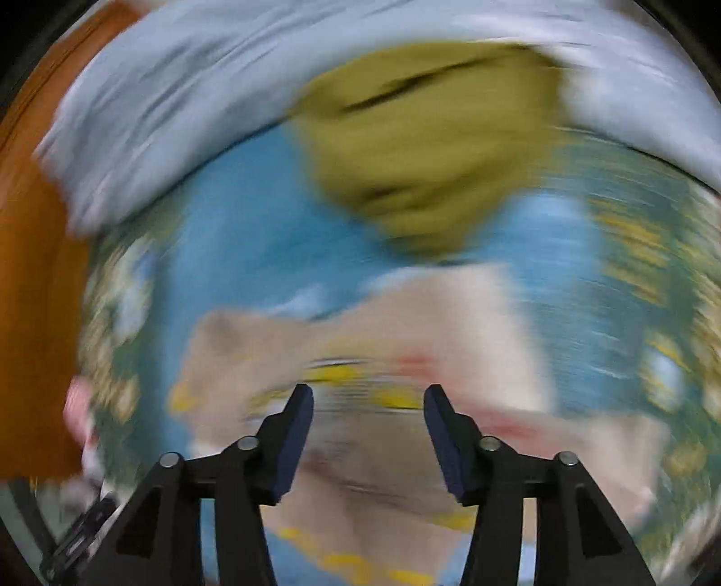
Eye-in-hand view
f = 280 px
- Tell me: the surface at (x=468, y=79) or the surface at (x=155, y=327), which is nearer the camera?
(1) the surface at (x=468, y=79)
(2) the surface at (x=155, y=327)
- 1
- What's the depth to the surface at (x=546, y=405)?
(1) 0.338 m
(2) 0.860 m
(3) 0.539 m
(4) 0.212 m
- 4
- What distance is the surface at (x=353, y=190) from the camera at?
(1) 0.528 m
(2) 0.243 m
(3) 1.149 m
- 2
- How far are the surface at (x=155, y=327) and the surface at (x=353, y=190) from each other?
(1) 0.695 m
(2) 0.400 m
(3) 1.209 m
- 2
